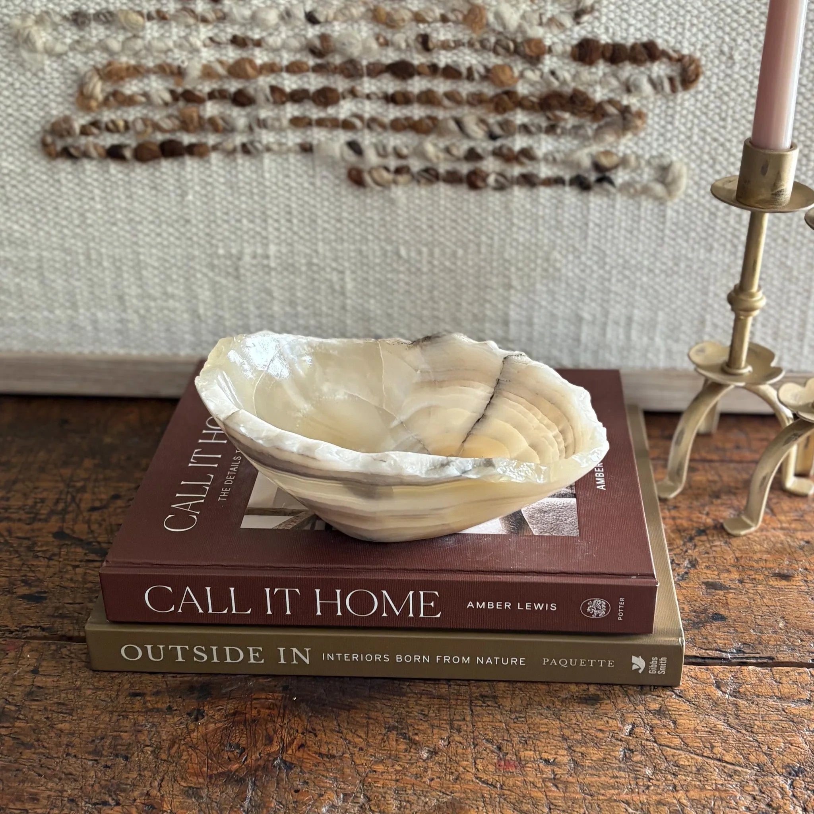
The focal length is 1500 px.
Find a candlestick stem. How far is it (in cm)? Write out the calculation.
Pixel: (747, 293)
Edge pixels: (734, 373), (760, 212)
Size in pixels = sqrt((760 - 734)**2 + (373 - 212)**2) = 163 px
Actual size ~ 8.7 cm
Distance = focal length * actual size / size in pixels = 1500 * 8.7 / 163 = 80.1 cm
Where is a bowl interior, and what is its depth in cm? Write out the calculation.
Pixel: (406, 396)
Edge pixels: (221, 373), (585, 418)
Size in pixels = sqrt((585 - 221)**2 + (418 - 373)**2) = 367 px
Actual size ~ 19.6 cm
Distance = focal length * actual size / size in pixels = 1500 * 19.6 / 367 = 80.1 cm
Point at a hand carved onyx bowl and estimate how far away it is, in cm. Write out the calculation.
Pixel: (400, 429)
Edge pixels: (205, 403), (605, 452)
Size in pixels = sqrt((605 - 205)**2 + (452 - 403)**2) = 403 px
Actual size ~ 20.8 cm
Distance = focal length * actual size / size in pixels = 1500 * 20.8 / 403 = 77.4 cm
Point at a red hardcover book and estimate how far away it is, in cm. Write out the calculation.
Pixel: (357, 582)
Edge pixels: (112, 545), (650, 553)
Size in pixels = sqrt((650 - 112)**2 + (553 - 545)**2) = 538 px
Actual size ~ 26.5 cm
Distance = focal length * actual size / size in pixels = 1500 * 26.5 / 538 = 73.9 cm
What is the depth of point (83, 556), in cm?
82.3
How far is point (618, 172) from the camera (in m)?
0.88
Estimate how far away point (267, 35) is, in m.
0.86
